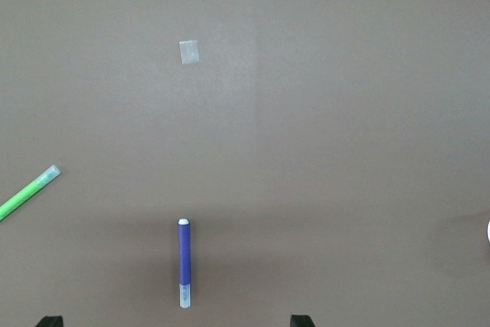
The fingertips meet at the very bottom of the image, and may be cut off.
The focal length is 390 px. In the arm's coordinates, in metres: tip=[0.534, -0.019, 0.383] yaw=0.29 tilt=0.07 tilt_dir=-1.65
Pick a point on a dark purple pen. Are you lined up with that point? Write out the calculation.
Dark purple pen: at (184, 261)
Going straight down, the gripper lands at: (201, 181)
Gap right in the image ≈ -0.027 m
Gap up in the image ≈ -0.114 m
Image right, in the arm's axes = (cos(yaw), sin(yaw)) = (cos(0.29), sin(0.29)) = (0.958, 0.286)
Image up, in the arm's axes = (-sin(yaw), cos(yaw)) = (-0.286, 0.958)
Move = gap right × image right + gap up × image up = -0.027 × (0.958, 0.286) + (-0.114) × (-0.286, 0.958) = (0.007, -0.117) m
Goal = tip + move = (0.534, -0.019) + (0.007, -0.117) = (0.541, -0.136) m
Distance to move = √(0.007² + (-0.117)²) = 0.117 m
Lined up (within 0.02 m)? 0.117 ≥ 0.02, so no
